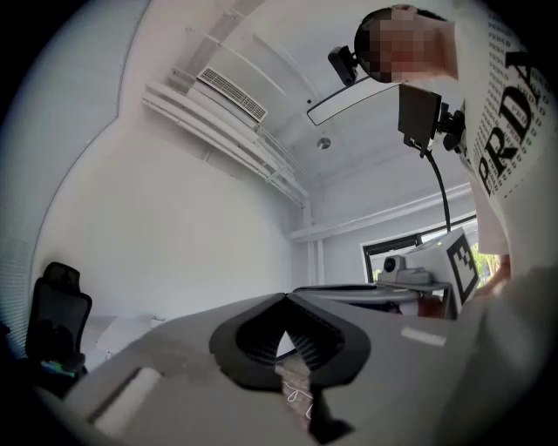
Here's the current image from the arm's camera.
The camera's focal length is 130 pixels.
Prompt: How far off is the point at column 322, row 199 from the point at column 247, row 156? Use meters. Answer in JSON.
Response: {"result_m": 1.564}

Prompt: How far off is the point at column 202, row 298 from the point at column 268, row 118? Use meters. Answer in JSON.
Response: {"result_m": 2.537}

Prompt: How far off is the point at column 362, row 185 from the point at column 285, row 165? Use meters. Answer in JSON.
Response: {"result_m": 1.388}

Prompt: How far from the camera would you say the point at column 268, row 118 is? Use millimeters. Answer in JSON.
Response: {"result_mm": 1658}

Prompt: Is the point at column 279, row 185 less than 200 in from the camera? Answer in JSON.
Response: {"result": true}

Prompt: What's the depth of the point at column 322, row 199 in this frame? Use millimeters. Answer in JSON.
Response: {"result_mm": 2465}

